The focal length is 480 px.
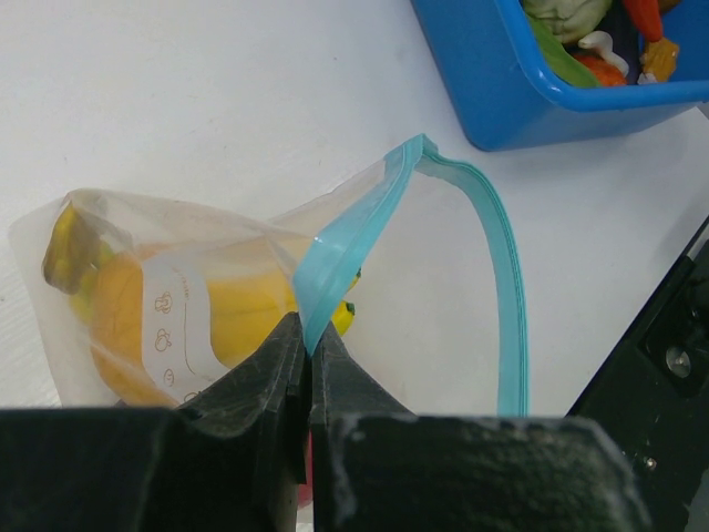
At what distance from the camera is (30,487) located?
29 mm

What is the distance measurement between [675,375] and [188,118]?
50.0cm

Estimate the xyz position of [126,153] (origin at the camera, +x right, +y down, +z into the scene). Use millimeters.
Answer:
(-175, -86, 358)

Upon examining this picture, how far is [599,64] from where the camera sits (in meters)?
0.489

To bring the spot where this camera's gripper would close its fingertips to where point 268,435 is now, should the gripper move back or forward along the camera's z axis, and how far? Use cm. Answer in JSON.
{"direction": "back", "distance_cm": 7.9}

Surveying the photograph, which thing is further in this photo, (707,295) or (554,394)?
(707,295)

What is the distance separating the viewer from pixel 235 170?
1.264ft

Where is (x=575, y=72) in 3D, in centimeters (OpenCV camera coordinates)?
(19.9, -17.5, 44.5)

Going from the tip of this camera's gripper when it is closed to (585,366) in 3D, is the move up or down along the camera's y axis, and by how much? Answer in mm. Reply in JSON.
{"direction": "down", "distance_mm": 73}

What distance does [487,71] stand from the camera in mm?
417

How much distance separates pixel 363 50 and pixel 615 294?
1.130ft

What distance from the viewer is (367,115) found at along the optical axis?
1.471ft

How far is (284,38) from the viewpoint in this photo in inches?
17.49

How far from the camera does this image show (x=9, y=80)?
343 mm

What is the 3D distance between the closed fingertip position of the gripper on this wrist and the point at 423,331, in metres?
0.261

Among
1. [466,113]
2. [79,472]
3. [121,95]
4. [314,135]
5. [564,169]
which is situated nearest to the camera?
[79,472]

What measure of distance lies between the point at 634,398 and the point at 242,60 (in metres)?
0.467

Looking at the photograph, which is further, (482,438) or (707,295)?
(707,295)

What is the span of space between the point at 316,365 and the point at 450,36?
436 mm

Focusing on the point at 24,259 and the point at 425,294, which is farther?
the point at 425,294

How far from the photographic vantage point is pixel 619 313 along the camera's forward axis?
1.574 ft

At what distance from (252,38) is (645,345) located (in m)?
0.466

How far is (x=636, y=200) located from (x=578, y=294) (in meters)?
0.155

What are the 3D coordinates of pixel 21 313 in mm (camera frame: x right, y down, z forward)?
(-218, 31, 299)

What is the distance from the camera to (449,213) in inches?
17.54

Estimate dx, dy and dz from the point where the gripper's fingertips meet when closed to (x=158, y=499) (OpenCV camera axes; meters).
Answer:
(-0.001, -0.001, -0.115)

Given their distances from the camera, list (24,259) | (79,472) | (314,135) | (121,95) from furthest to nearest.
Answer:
(314,135) → (121,95) → (24,259) → (79,472)
